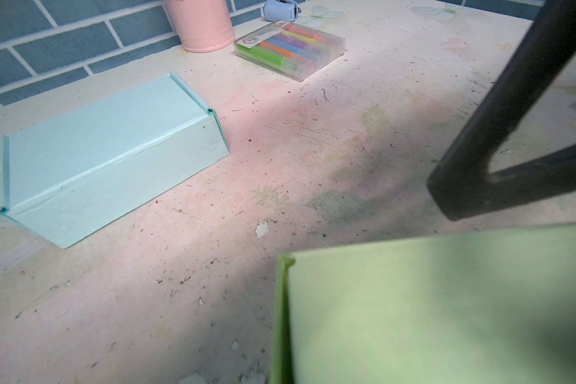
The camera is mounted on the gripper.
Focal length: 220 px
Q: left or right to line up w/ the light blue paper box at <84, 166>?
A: left
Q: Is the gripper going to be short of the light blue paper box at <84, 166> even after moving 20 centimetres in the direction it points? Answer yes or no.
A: no
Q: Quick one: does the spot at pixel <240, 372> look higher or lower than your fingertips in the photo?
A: lower
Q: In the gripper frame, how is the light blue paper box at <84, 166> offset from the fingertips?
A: left by 16.0 centimetres, then up by 4.6 centimetres, then forward by 10.0 centimetres
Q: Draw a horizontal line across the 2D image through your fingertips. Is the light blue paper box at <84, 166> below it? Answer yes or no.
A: no
